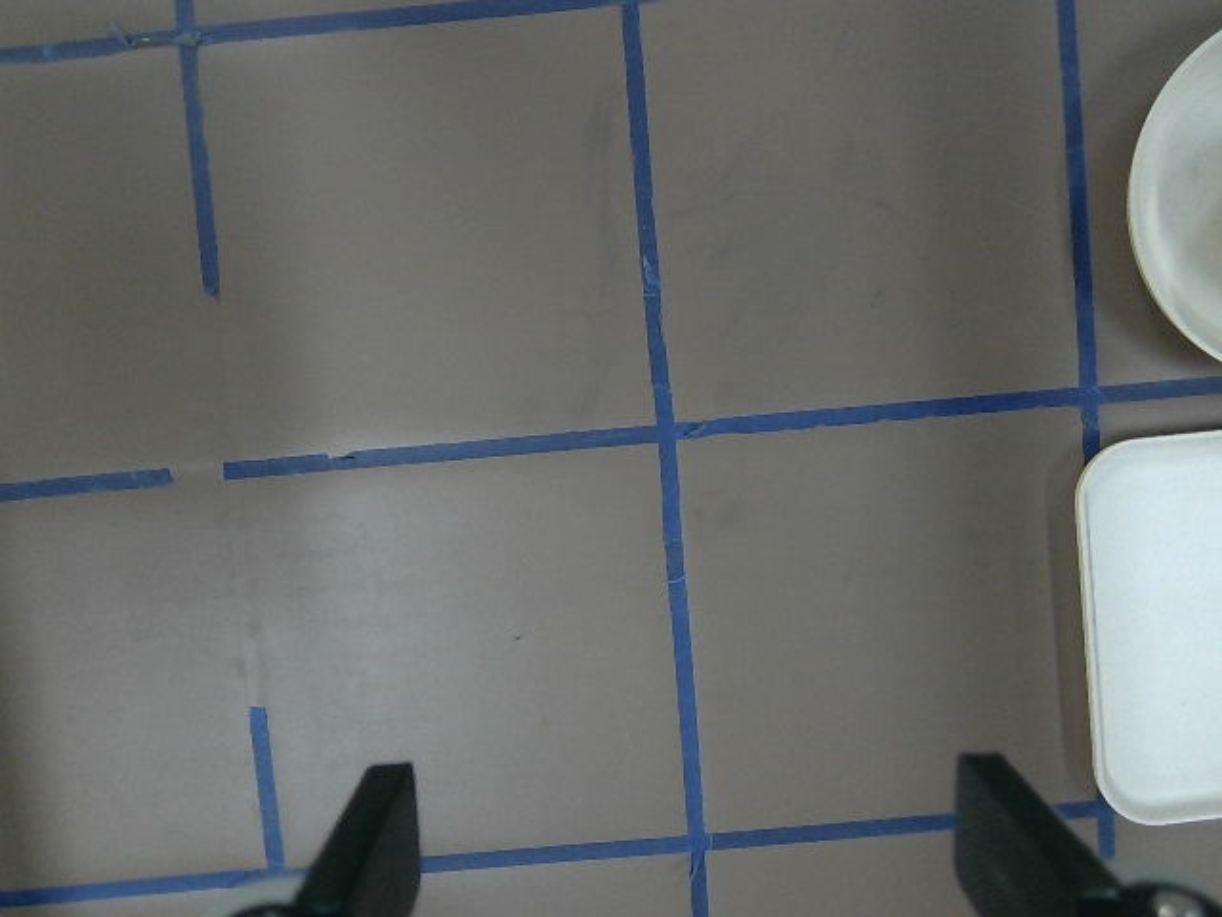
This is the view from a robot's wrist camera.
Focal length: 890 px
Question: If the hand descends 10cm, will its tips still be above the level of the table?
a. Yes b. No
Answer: a

